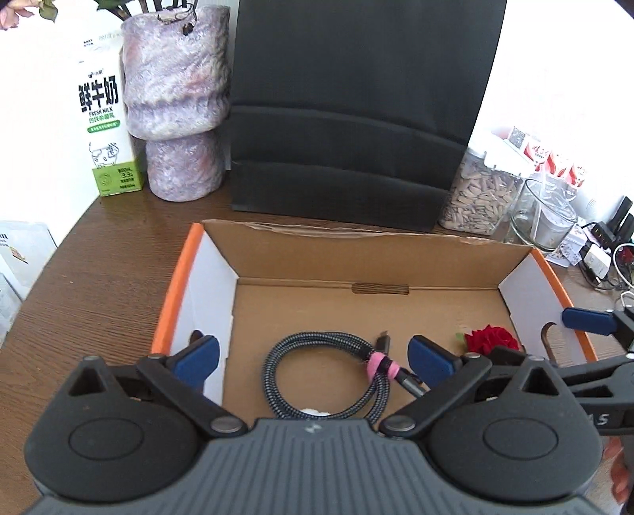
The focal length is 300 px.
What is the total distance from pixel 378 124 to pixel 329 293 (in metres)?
0.178

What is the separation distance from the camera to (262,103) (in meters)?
0.264

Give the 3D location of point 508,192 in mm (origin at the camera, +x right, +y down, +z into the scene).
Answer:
(250, -94, 313)

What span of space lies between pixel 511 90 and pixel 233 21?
391mm

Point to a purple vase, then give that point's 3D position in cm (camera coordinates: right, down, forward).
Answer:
[174, 99], at (-14.3, -17.0, 24.3)

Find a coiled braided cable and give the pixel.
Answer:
(328,376)

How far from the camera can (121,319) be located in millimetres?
225

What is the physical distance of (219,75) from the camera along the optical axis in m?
0.261

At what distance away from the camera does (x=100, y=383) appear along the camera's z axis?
6.9 cm

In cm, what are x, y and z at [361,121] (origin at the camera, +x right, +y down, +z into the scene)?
(4.8, -14.8, 27.5)

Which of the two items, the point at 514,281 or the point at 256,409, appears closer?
the point at 256,409

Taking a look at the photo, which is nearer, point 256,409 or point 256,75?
point 256,409

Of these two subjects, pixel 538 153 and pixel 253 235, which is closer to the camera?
pixel 253 235

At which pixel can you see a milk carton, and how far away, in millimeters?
(106, 131), 283 millimeters

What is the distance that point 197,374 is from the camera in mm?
112

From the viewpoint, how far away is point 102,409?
0.172ft

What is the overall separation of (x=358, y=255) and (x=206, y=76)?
240mm

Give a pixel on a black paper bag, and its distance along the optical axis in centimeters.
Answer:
(356, 111), 26.8 centimeters

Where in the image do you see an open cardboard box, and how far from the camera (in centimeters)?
(356, 258), 25.3 centimeters

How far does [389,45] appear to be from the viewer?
0.215 m

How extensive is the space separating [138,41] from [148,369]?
30.5 centimetres

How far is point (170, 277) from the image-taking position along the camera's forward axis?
26.6 centimetres
